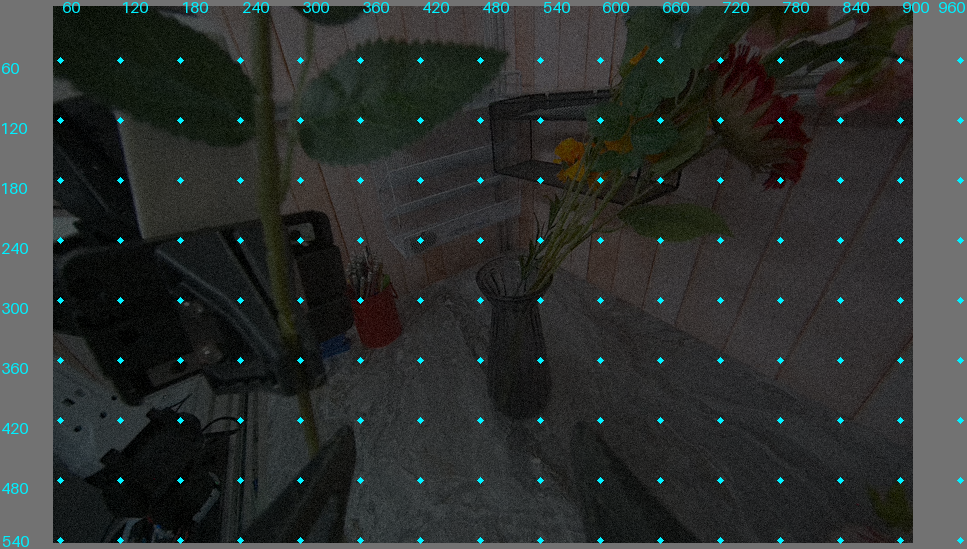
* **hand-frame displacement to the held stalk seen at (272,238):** left: 2.3 inches, up: 2.2 inches, forward: 0.8 inches
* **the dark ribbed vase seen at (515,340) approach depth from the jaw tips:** 10.1 inches
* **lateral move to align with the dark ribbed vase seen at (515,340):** right: 2.5 inches
